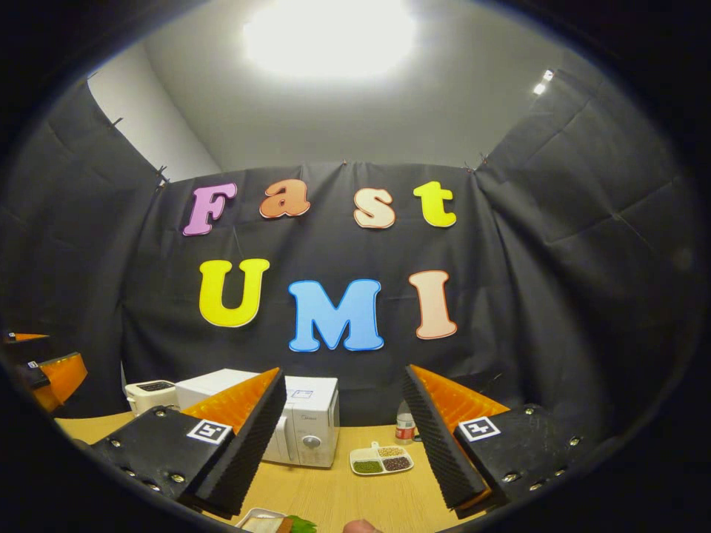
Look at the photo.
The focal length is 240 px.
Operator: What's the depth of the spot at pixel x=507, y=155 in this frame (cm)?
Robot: Looks like 78.5 cm.
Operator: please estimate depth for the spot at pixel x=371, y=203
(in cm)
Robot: That's 101.8 cm.
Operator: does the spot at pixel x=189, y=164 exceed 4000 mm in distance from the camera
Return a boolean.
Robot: false
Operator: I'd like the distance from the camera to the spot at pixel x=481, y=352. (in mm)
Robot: Looks like 778 mm.
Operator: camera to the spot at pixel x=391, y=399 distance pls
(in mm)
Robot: Roughly 731 mm from the viewpoint.
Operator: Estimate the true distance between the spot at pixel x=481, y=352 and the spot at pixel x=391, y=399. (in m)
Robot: Somewhere around 0.398 m.
